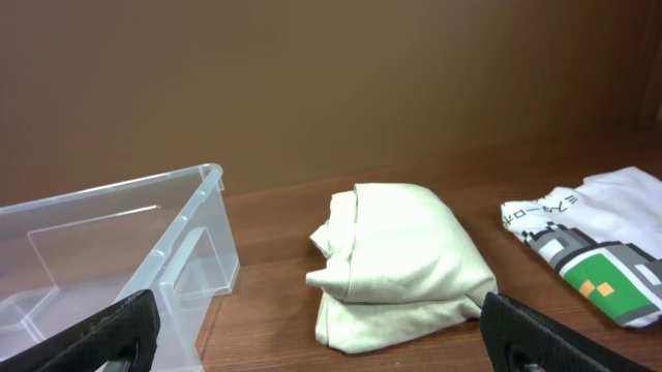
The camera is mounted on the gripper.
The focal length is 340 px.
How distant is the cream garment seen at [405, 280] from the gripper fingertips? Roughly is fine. 19 centimeters
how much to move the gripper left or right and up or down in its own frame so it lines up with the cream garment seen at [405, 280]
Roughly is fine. right: 6 centimeters, down: 11 centimeters
